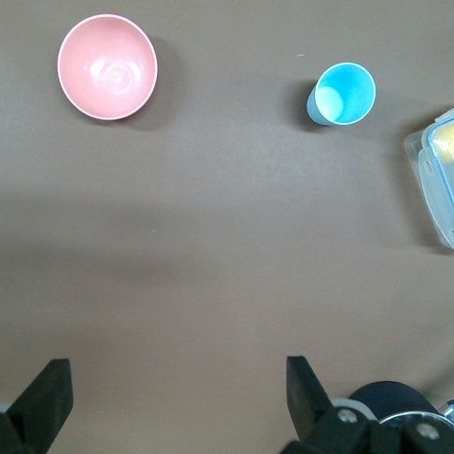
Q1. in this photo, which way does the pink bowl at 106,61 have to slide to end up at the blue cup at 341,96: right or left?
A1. right

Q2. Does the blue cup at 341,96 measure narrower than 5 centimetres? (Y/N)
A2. N

